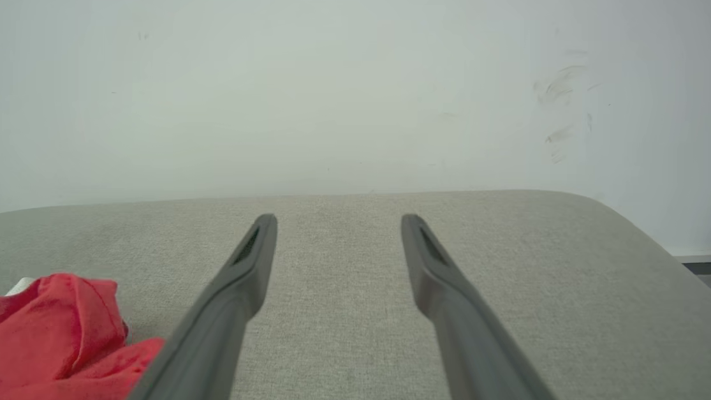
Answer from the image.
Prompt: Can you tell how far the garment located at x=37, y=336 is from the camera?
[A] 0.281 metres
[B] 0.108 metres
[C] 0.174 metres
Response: C

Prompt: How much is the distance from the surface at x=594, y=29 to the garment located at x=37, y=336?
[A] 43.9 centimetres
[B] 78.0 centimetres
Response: B

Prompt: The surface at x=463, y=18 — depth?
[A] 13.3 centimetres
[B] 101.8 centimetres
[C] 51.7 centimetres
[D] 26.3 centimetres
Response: C

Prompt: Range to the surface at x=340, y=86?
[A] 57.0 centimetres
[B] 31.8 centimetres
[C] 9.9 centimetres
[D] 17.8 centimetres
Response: A

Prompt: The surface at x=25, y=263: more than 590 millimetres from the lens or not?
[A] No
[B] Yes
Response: A

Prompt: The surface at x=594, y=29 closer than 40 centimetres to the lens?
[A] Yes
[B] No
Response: B

